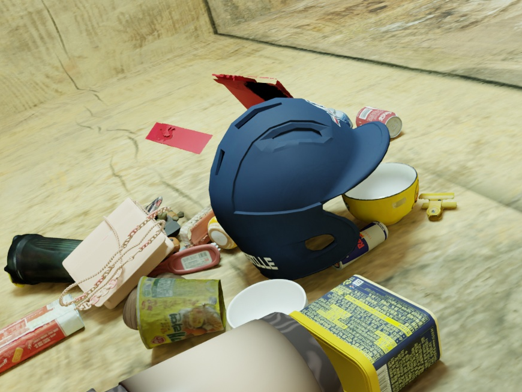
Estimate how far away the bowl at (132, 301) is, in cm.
84.6
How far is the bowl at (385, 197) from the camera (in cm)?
85.0
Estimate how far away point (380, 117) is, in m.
1.096
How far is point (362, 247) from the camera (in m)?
0.778
